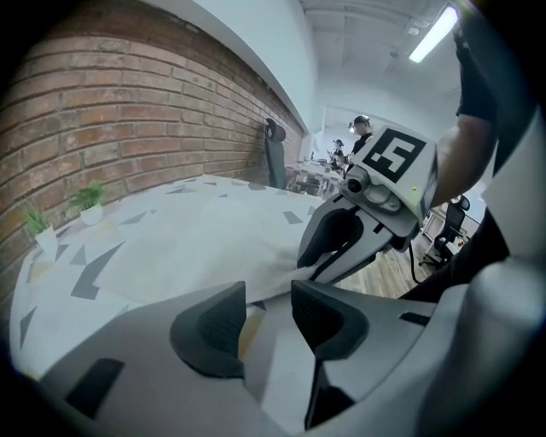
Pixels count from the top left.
[INFO] sensor-to-spot at 262,164 distance: 45 in
[INFO] the spot at 257,335 → the spot at 262,164 length: 49 in
[INFO] distance the spot at 240,181 to the spot at 271,211: 12 in
[INFO] the spot at 240,181 depth estimate: 21 in
[INFO] the spot at 204,210 z distance from camera: 11 in
[INFO] the spot at 255,329 distance to camera: 4 in
[INFO] the spot at 313,272 ↔ the spot at 255,329 distance: 3 in
